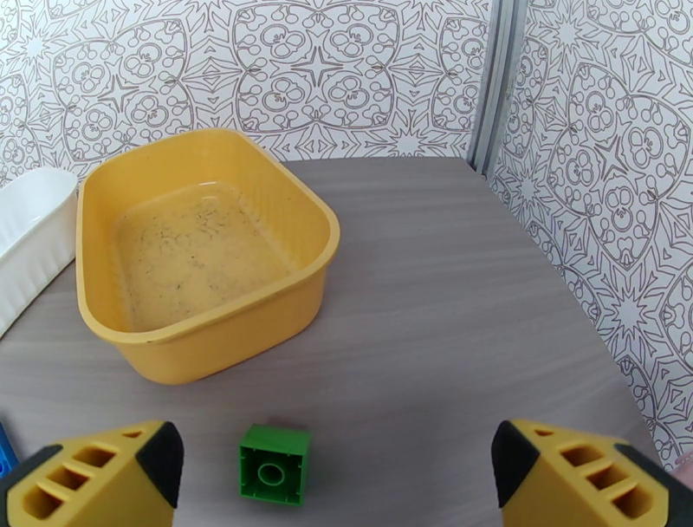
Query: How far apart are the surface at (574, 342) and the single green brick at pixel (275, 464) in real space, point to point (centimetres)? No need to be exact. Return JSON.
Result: {"estimate_cm": 23}
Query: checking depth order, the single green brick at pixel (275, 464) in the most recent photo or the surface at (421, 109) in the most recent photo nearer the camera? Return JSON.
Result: {"estimate": "single green brick at pixel (275, 464) in the most recent photo"}
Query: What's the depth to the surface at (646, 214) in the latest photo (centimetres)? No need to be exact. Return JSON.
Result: {"estimate_cm": 23}
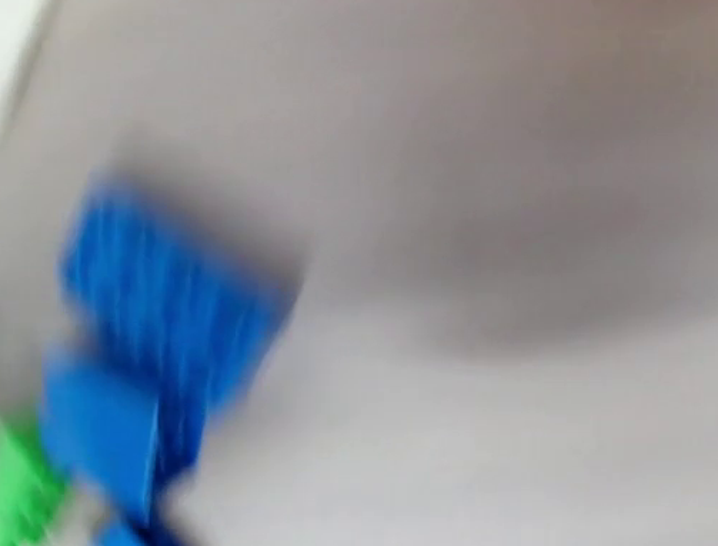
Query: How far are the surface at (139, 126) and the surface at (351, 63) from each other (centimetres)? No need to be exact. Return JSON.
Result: {"estimate_cm": 7}
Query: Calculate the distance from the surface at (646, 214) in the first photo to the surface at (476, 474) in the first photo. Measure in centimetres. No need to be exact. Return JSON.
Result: {"estimate_cm": 27}
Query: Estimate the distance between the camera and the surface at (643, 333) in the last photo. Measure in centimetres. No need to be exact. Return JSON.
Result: {"estimate_cm": 14}
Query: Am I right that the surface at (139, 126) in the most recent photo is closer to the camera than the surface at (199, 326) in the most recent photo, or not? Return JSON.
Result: {"estimate": false}
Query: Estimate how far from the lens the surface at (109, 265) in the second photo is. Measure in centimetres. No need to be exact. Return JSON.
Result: {"estimate_cm": 15}
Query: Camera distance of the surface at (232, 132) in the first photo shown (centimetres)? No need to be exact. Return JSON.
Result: {"estimate_cm": 31}
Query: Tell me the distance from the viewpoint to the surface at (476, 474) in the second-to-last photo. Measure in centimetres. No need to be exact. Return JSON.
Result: {"estimate_cm": 17}
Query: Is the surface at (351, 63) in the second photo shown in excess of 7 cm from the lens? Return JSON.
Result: {"estimate": true}
